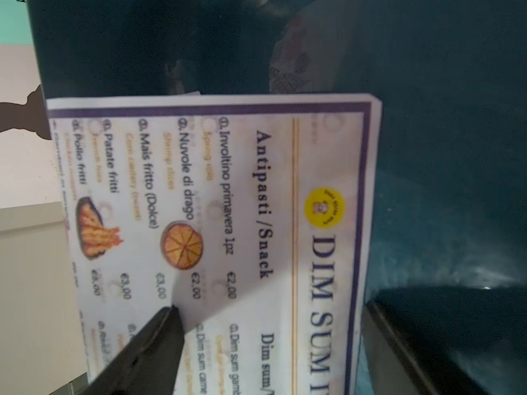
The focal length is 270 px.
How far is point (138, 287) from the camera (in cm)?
9.1
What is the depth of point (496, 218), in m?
0.064
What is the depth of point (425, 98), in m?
0.069
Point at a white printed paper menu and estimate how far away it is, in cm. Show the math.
Pixel: (219, 191)
Edge pixels: (72, 257), (367, 255)
Apparent span = √((367 - 72)² + (257 - 255)²) = 295 px
True span ≈ 9.6 cm
Distance = focal length · true span / apparent span = 270 · 9.6 / 295 = 8.8 cm
